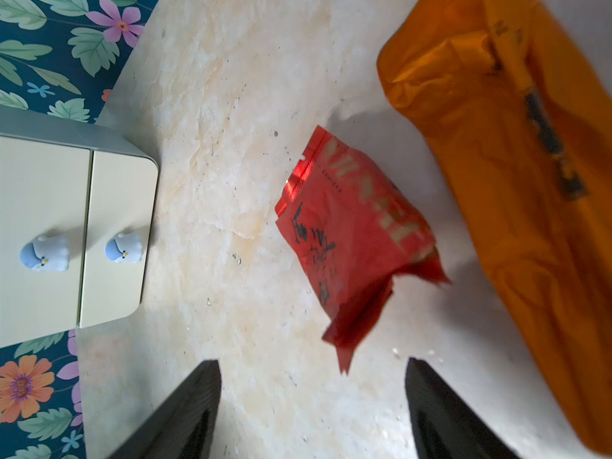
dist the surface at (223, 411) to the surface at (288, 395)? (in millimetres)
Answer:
76mm.
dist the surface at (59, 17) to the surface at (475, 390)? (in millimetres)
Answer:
482mm.
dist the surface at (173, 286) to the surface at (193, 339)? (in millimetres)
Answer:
50mm.
